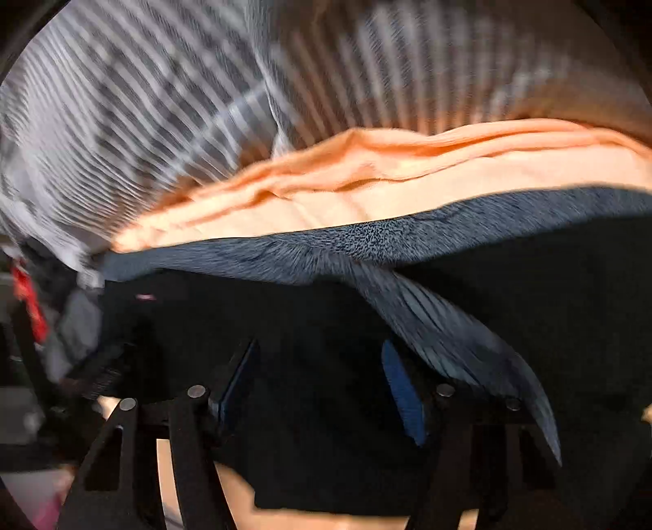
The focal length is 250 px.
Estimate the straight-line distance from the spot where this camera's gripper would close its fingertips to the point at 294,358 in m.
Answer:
0.047

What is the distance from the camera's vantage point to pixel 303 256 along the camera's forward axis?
18.2cm

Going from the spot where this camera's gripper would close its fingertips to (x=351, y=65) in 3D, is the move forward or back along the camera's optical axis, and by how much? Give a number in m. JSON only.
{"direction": "back", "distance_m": 0.025}

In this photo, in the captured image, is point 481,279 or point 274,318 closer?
point 481,279

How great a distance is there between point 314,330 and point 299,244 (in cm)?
6.3

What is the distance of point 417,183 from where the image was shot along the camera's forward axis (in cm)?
14.6

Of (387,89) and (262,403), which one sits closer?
(387,89)

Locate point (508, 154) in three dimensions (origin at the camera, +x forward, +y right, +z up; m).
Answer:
(0.116, 0.123, 0.082)

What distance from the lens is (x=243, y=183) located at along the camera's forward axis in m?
0.186

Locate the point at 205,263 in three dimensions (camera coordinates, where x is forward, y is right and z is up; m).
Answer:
(0.223, -0.112, 0.015)

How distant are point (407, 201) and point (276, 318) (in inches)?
4.87

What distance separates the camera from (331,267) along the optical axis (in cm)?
17.4

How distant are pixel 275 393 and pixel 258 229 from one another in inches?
5.00

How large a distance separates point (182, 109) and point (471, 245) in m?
0.219

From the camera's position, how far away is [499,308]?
0.127 metres

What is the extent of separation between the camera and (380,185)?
157 millimetres

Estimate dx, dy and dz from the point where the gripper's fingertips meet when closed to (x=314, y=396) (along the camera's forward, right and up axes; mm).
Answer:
(23, -6, -41)

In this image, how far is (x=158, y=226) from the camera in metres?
0.246

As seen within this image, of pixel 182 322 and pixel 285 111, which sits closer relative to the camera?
pixel 285 111

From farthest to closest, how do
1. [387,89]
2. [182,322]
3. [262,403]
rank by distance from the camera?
1. [182,322]
2. [262,403]
3. [387,89]

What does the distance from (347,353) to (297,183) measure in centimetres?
12.5

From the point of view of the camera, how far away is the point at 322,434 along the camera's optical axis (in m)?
0.141

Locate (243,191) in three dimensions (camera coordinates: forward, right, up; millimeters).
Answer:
(189, -64, 71)

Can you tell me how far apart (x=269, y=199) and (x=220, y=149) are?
0.057m

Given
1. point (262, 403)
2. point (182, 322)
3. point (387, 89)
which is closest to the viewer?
point (387, 89)

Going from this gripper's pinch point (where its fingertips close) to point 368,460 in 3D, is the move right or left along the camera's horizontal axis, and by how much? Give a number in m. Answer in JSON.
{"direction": "right", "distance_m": 0.028}

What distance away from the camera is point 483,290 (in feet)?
0.440
